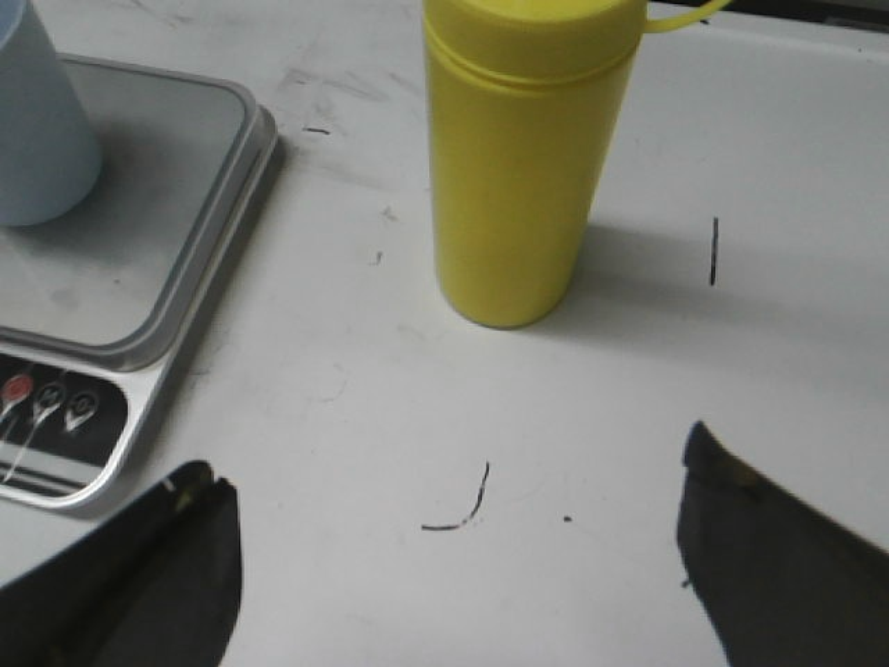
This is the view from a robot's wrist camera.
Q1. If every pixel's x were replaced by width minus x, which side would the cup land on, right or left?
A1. right

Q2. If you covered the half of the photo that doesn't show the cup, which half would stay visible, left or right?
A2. left

